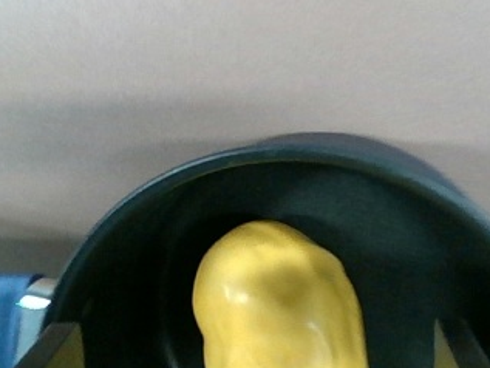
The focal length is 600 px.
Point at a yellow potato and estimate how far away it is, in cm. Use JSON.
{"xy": [279, 344], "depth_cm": 20.9}
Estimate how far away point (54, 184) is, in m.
0.279
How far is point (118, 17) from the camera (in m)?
0.267
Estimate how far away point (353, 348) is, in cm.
22.3
